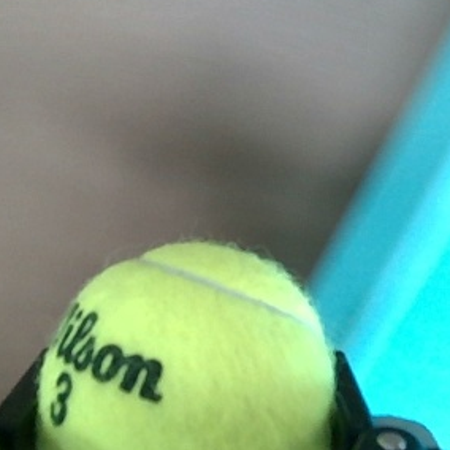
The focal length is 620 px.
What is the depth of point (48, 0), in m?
0.263
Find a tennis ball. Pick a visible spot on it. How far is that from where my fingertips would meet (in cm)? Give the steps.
Where the fingertips would meet: pixel (198, 379), depth ≈ 16.4 cm
Tennis ball: pixel (187, 376), depth ≈ 12.1 cm
Forward = object depth - fingertip depth = 12.1 - 16.4 = -4.3 cm
Right of the fingertips ≈ 0.1 cm
Down from the fingertips ≈ -1.6 cm
Straight-line distance = √(forward² + right² + down²) = √((-4.3)² + 0.1² + (-1.6)²) = 4.6 cm
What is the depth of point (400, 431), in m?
0.114
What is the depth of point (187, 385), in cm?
12.0
